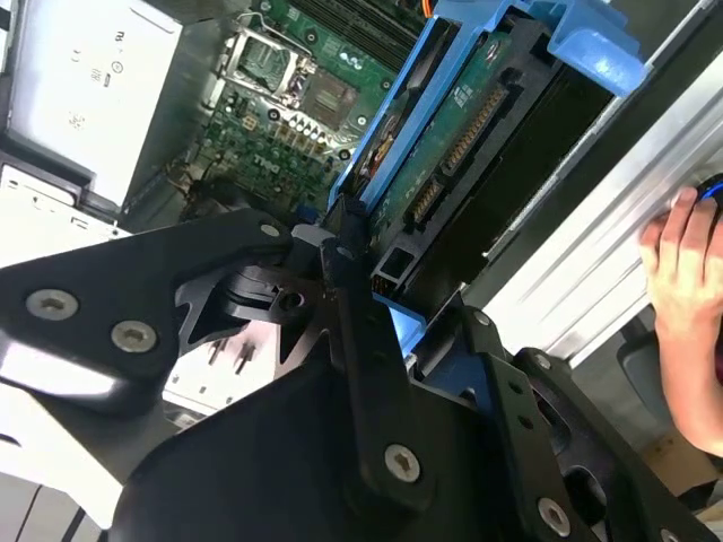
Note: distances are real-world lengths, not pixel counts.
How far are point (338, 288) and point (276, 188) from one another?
0.369m

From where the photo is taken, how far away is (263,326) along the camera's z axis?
0.564m

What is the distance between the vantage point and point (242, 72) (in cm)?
38.7

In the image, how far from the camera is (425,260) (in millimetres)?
121

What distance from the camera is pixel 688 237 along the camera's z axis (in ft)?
1.404

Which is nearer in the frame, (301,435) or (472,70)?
(301,435)

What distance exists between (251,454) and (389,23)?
376 millimetres

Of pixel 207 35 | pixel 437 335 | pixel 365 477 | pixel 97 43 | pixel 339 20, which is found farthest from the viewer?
pixel 339 20

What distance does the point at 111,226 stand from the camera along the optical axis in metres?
0.302

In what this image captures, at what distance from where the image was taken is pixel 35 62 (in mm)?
257

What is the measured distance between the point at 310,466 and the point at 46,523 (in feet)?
4.655

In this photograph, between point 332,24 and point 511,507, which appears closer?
point 511,507

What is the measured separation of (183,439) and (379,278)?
72 mm

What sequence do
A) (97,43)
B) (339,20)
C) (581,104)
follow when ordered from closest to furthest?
(581,104) < (97,43) < (339,20)

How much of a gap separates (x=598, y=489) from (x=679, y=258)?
1.462ft

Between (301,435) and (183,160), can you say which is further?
(183,160)

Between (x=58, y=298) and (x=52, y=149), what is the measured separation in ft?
0.917

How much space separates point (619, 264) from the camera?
0.514 meters

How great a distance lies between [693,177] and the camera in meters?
0.455

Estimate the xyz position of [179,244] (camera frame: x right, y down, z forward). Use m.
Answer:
(-0.036, -0.005, 0.090)

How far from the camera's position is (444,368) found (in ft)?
0.386

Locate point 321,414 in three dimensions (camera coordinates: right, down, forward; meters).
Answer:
(-0.006, 0.024, 0.073)

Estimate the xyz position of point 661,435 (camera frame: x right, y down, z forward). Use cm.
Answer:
(135.1, 74.5, 198.2)
